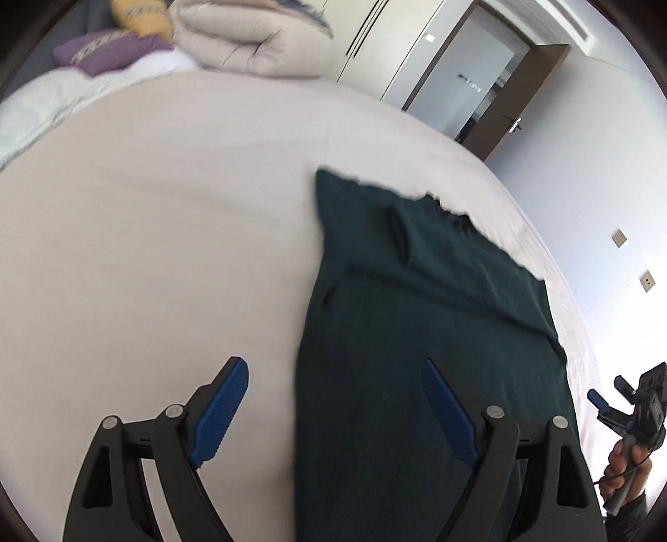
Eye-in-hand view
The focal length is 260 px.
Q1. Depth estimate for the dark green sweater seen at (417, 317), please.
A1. approximately 21.8 cm

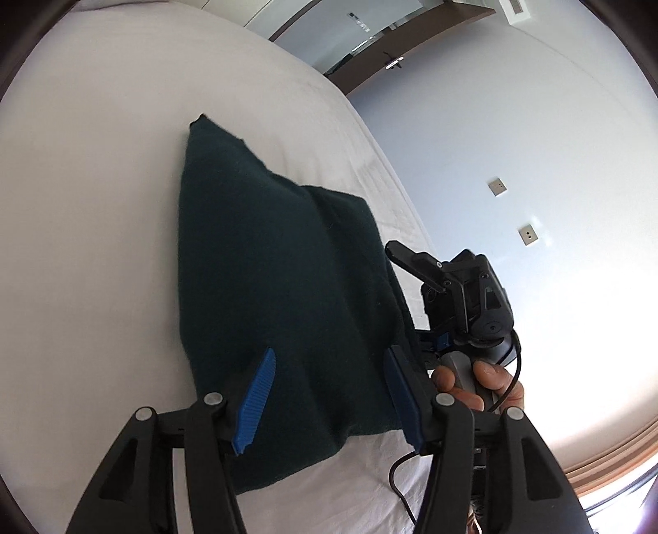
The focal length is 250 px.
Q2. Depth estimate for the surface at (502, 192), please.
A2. approximately 109.7 cm

